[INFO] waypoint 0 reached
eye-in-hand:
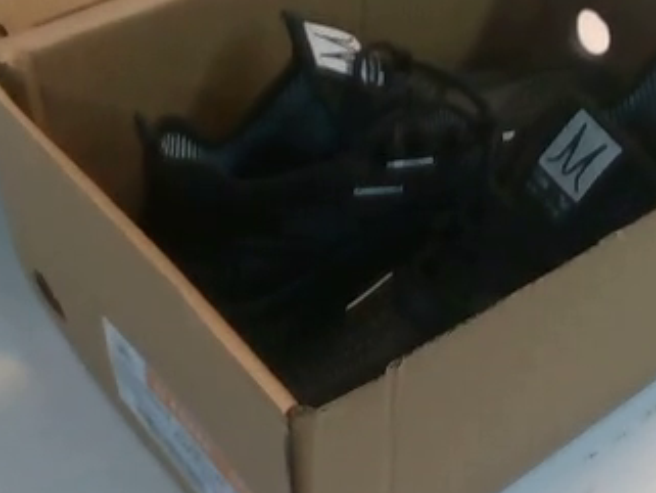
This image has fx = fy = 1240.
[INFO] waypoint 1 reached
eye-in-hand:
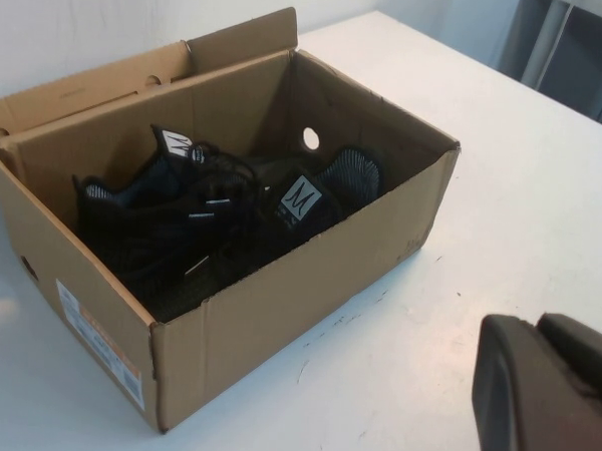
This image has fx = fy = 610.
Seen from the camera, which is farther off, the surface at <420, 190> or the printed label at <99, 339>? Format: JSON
{"value": "surface at <420, 190>"}
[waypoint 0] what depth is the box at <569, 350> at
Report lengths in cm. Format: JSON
{"value_cm": 45.4}
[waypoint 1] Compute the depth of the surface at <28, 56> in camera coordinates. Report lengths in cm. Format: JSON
{"value_cm": 67.6}
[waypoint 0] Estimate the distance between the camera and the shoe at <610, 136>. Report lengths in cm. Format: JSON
{"value_cm": 46.7}
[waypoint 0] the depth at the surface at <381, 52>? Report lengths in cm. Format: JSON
{"value_cm": 53.7}
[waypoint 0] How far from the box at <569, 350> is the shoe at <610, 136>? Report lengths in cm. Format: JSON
{"value_cm": 8.4}
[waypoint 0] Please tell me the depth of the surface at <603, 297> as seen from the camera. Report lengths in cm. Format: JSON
{"value_cm": 44.5}
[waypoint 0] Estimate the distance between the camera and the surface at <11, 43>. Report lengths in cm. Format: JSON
{"value_cm": 51.7}
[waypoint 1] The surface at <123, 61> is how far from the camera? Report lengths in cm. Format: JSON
{"value_cm": 72.1}
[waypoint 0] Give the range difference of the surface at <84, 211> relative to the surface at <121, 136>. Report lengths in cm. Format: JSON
{"value_cm": -10.3}
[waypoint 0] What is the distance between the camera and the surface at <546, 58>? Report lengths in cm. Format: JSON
{"value_cm": 68.2}
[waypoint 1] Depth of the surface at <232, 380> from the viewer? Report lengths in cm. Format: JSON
{"value_cm": 46.6}
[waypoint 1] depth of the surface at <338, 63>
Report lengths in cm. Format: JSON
{"value_cm": 89.4}
